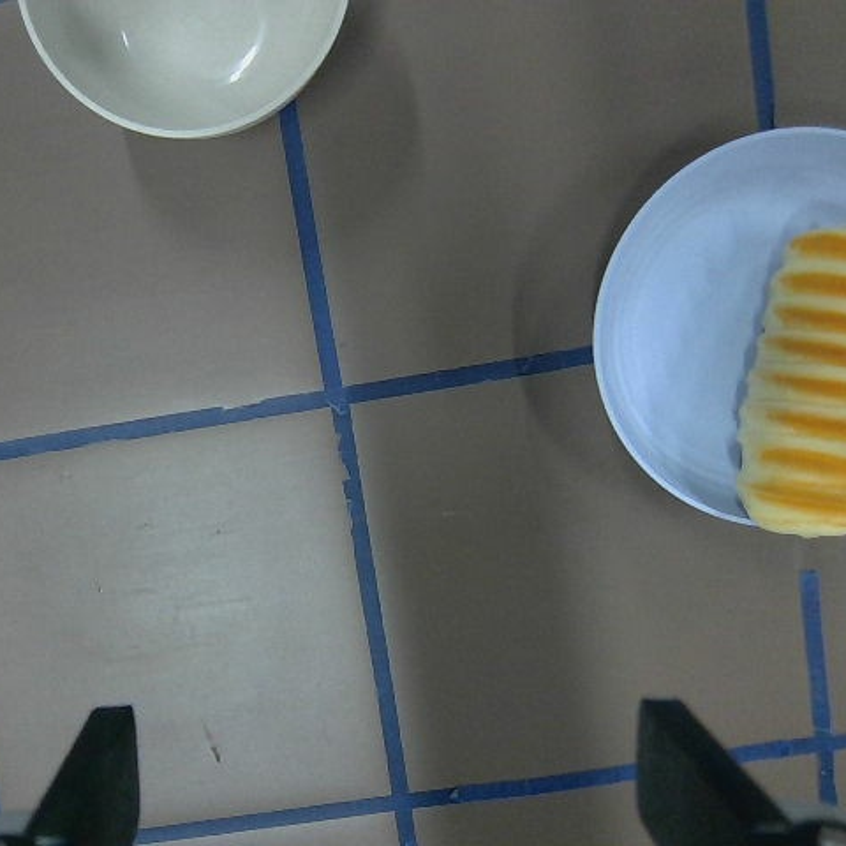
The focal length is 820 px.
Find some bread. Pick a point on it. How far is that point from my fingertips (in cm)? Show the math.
Where the fingertips would meet: pixel (381, 719), depth ≈ 16.0 cm
Bread: pixel (809, 409), depth ≈ 39.3 cm
Ahead = object depth - fingertip depth = 39.3 - 16.0 = 23.3 cm
Right of the fingertips ≈ 22.4 cm
Down from the fingertips ≈ -6.5 cm
Total distance = √(ahead² + right² + down²) = √(23.3² + 22.4² + (-6.5)²) = 33.0 cm
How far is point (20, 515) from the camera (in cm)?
46.5
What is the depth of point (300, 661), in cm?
46.9
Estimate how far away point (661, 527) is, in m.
0.453
